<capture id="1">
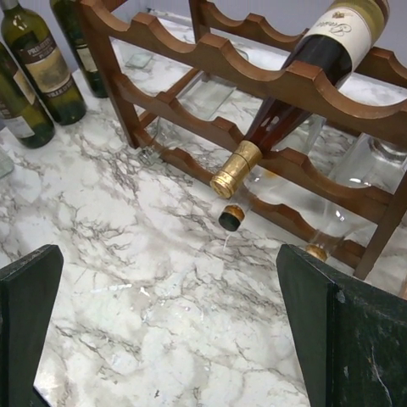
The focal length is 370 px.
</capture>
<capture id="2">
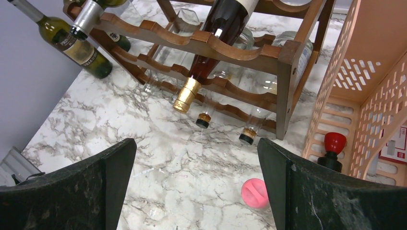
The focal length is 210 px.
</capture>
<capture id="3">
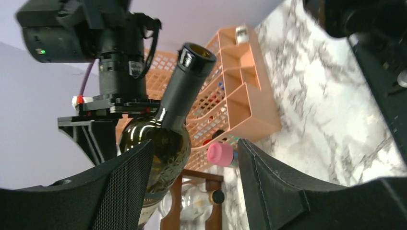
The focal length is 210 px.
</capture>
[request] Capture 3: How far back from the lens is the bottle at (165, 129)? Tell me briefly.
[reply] Maybe 7.4 inches.
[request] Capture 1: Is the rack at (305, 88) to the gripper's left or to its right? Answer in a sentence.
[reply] The answer is right.
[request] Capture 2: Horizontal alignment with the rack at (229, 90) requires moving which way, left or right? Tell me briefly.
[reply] My answer: right.
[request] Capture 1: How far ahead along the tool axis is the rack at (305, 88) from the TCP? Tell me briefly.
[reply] 7.6 inches ahead.
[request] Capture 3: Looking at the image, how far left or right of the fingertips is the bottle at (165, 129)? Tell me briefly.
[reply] For the bottle at (165, 129): 1.1 inches left.
